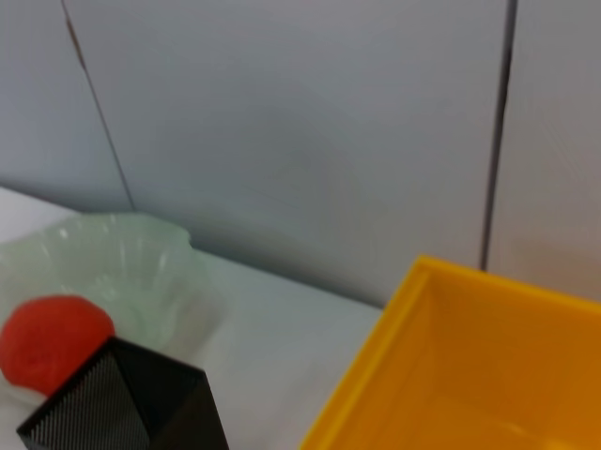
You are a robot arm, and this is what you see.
camera depth of the surface at (521,281): 44.1 centimeters
the pen holder at (122,403) distance from lens: 35.4 centimeters
range to the fruit plate at (103,267): 54.1 centimeters
